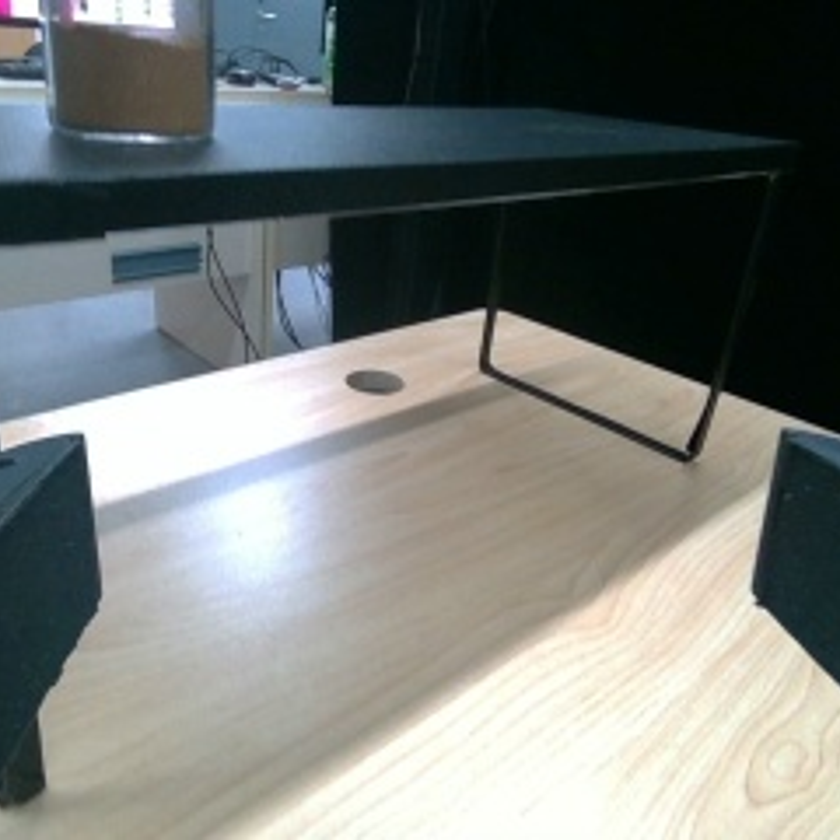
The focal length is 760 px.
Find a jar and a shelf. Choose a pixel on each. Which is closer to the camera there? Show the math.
Jar: pixel (127, 68), depth ≈ 24.9 cm
Shelf: pixel (267, 166), depth ≈ 22.5 cm
Compare the depths: 22.5 < 24.9
Closer: shelf
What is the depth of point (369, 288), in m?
1.779
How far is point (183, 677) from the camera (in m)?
0.357
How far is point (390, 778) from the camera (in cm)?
31.2
